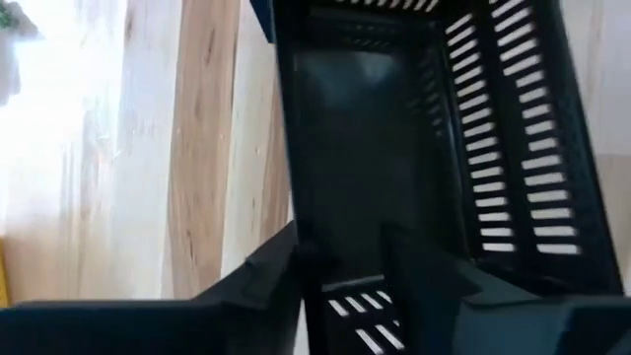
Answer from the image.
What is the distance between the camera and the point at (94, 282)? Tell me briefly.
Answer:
23.4 cm.
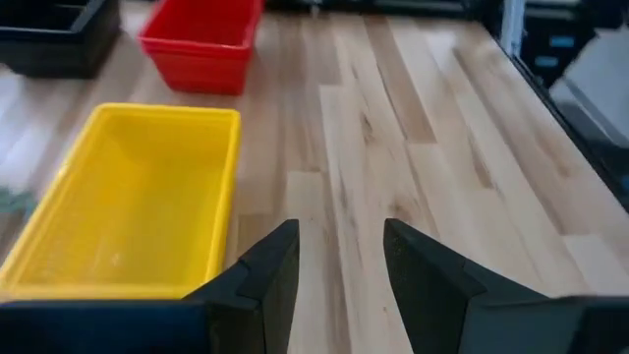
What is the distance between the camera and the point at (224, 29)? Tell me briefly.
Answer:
46.1 cm.
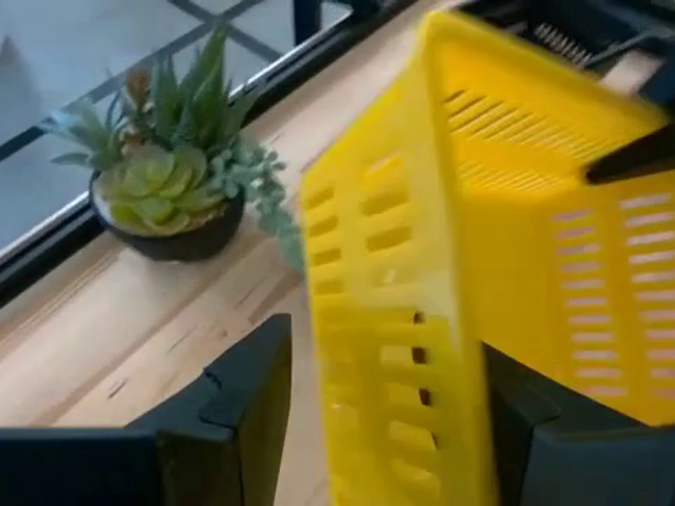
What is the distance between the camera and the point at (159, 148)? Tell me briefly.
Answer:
26.7 cm.
